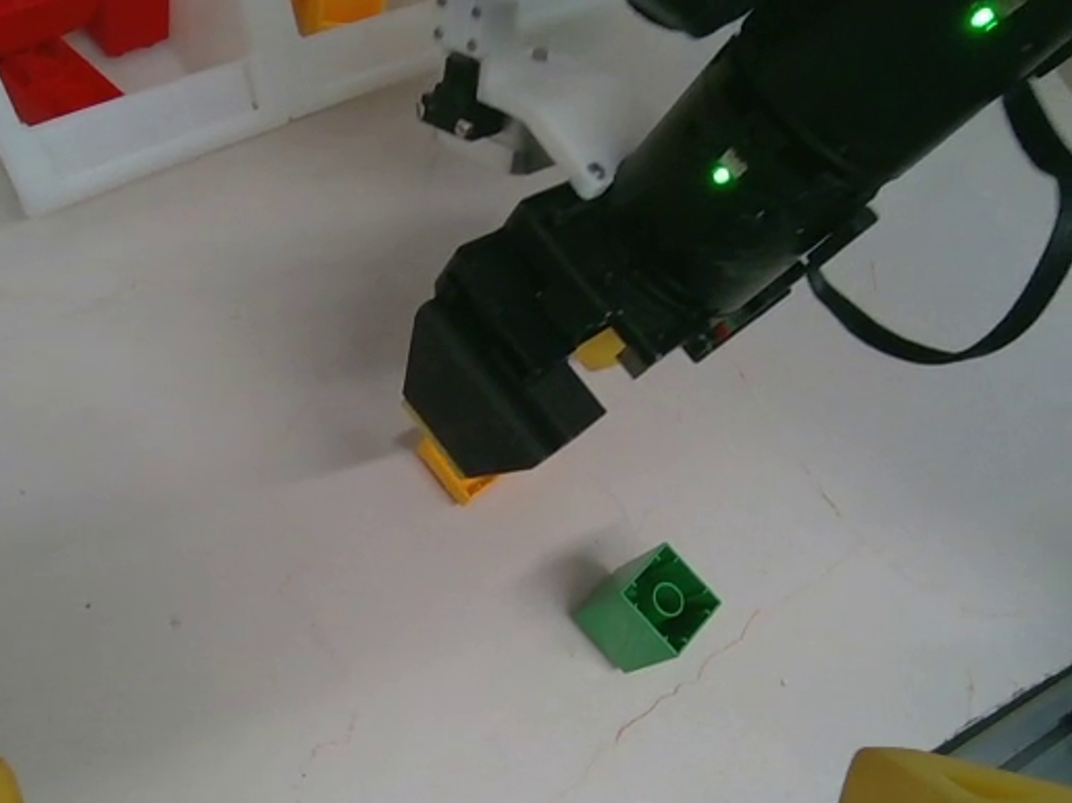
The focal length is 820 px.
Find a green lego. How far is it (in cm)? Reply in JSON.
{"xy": [644, 616], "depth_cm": 30.4}
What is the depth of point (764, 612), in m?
0.361
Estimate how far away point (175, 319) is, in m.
0.331
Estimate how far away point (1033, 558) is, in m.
0.422
